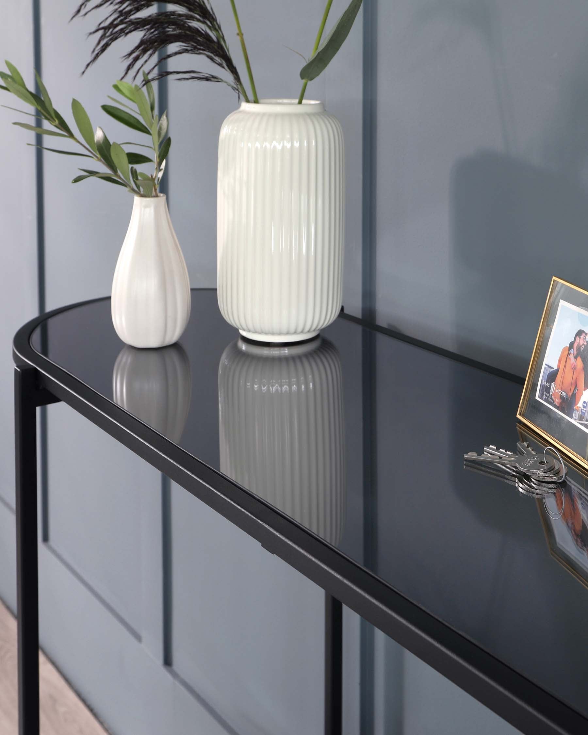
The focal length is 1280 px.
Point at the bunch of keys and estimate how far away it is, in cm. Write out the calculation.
Position in the image: (520, 468)
Opposite edges: (464, 456), (564, 478)
Size in the image = √((564 − 464)² + (478 − 456)²) = 102 px
Actual size ≈ 7.5 cm
Depth = focal length × actual size ÷ size in the image = 1280 × 7.5 ÷ 102 = 94.1 cm
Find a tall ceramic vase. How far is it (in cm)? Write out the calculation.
Position in the image: (281, 218)
Opposite edges: (278, 342), (281, 99)
Size in the image = √((281 − 278)² + (342 − 99)²) = 243 px
Actual size ≈ 22.0 cm
Depth = focal length × actual size ÷ size in the image = 1280 × 22.0 ÷ 243 = 115.9 cm
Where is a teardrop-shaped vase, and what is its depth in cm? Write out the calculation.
Position in the image: (151, 279)
Opposite edges: (149, 345), (151, 197)
Size in the image = √((151 − 149)² + (345 − 197)²) = 148 px
Actual size ≈ 14.1 cm
Depth = focal length × actual size ÷ size in the image = 1280 × 14.1 ÷ 148 = 121.9 cm
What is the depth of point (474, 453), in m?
0.957
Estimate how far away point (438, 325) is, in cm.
125.5
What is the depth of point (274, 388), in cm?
109.7
